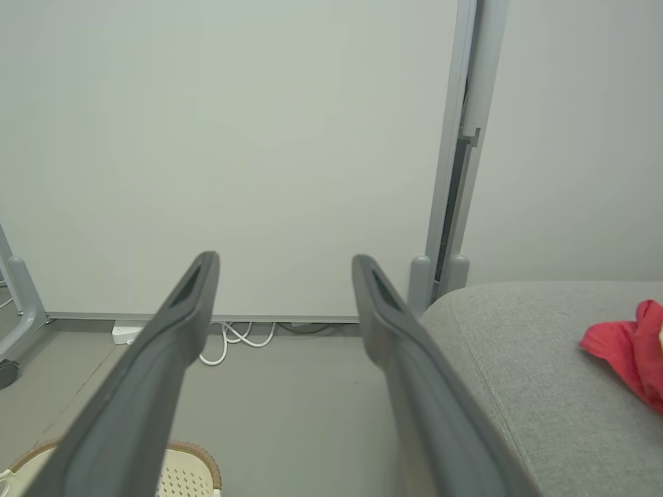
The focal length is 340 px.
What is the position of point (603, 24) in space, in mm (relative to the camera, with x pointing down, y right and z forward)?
(-367, 445, 576)

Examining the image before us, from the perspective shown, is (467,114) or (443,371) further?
(467,114)

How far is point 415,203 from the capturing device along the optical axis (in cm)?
70.2

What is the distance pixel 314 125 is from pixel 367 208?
0.640ft

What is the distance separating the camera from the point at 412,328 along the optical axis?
0.08m

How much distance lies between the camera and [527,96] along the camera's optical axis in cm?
62.3

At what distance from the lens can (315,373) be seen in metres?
0.76

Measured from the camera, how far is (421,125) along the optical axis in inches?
25.07

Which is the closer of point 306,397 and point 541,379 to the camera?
point 541,379

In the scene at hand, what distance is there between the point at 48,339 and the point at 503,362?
1047 millimetres

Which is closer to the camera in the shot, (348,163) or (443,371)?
(443,371)

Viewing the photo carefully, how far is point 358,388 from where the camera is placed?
733 mm

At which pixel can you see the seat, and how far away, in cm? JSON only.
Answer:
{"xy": [512, 345], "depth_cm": 35.2}

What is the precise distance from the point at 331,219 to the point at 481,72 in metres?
0.37

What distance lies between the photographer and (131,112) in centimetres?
59.5

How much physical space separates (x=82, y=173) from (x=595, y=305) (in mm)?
872

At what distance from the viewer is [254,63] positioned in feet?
1.88

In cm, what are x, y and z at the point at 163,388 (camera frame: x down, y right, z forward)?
(2.9, -3.5, 6.6)
